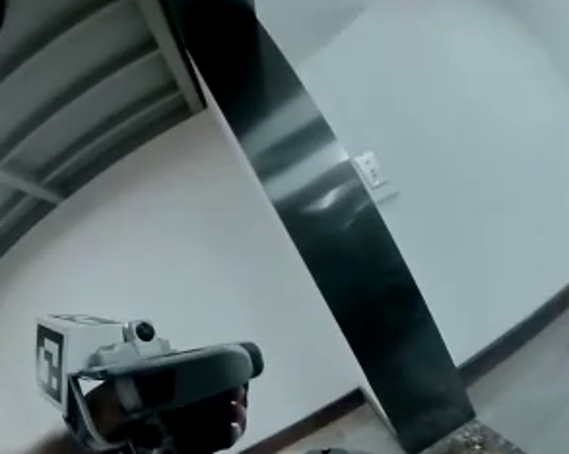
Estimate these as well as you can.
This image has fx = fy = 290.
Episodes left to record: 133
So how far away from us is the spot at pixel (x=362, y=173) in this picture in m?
1.84 meters.

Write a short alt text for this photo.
A hand holds a device with a square marker and a small camera near a shiny dark pillar and pale walls, seen at a tilt.

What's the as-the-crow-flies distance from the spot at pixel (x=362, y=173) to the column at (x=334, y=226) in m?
0.60 meters.

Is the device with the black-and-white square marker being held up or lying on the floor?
It is being held up by a hand.

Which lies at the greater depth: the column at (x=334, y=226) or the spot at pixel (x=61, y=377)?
The column at (x=334, y=226).

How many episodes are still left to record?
133 episodes

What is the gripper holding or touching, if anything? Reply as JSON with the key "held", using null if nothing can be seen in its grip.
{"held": null}

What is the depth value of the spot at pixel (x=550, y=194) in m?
1.77 meters.

